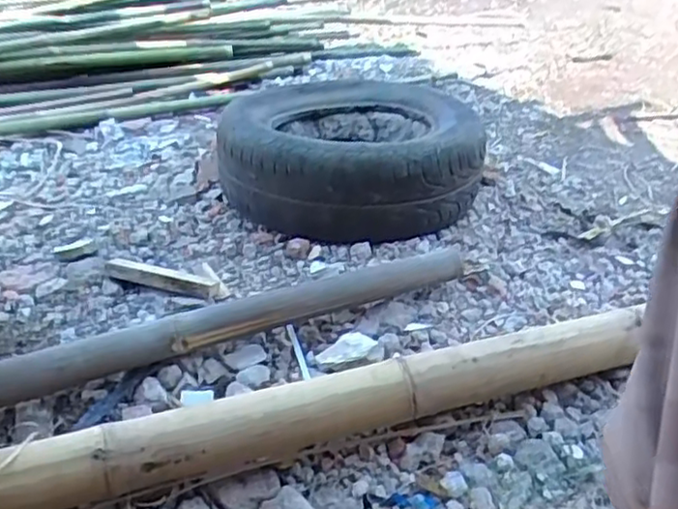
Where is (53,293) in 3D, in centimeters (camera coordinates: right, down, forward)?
(-51.5, 7.1, 123.2)

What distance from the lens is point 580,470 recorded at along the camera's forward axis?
0.918 m

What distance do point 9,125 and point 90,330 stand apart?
37.41 inches

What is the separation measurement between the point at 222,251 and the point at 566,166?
0.983 m

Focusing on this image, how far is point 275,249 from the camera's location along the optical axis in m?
1.385

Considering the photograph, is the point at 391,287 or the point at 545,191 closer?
the point at 391,287

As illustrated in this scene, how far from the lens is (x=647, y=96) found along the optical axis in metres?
2.310

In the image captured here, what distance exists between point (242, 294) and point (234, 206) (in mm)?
302

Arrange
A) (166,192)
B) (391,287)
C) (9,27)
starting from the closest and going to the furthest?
(391,287), (166,192), (9,27)

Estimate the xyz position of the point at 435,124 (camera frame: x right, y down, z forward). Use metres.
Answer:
(0.217, -0.292, 1.531)

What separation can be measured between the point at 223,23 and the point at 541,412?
68.45 inches

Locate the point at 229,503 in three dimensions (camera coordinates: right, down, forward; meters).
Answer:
(-0.138, 0.315, 0.861)

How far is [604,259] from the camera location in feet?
4.606

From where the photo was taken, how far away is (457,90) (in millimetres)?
2314

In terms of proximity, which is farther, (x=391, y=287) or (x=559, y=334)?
(x=391, y=287)

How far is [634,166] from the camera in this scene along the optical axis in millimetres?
1817

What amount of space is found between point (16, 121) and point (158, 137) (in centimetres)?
37.3

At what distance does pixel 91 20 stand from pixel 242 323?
142.6 cm

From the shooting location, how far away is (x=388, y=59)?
2506 mm

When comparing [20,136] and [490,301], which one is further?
[20,136]

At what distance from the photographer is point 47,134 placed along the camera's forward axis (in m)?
1.816

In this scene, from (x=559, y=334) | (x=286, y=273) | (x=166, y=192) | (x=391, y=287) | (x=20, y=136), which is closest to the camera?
(x=559, y=334)

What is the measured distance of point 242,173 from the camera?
1.413m
